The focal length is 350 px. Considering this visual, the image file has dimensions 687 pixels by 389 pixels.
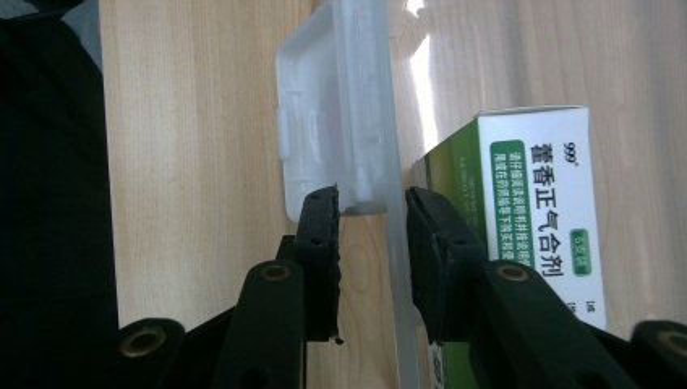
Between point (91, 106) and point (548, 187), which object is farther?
point (91, 106)

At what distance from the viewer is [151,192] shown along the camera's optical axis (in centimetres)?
18.9

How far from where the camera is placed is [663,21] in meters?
0.184

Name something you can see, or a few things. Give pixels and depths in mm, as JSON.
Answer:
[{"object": "green-and-white medicine box", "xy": [538, 211], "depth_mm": 90}]

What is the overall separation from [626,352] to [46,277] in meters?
0.324

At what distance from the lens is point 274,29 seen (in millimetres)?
191

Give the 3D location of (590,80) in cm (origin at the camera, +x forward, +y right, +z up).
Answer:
(18.4, 13.1, 6.0)

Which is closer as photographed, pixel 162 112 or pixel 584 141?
pixel 584 141

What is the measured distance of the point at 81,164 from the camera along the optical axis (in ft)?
0.831

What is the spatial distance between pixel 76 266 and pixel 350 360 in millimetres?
209

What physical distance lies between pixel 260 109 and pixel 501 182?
137 millimetres

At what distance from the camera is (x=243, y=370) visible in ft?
0.158

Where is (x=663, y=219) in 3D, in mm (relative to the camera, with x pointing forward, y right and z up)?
(179, 165, -13)

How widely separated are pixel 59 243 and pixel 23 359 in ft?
0.276

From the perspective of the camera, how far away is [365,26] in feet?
0.275

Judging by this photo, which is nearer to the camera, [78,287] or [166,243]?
[166,243]

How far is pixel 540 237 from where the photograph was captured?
0.296ft

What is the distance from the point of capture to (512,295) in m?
0.063
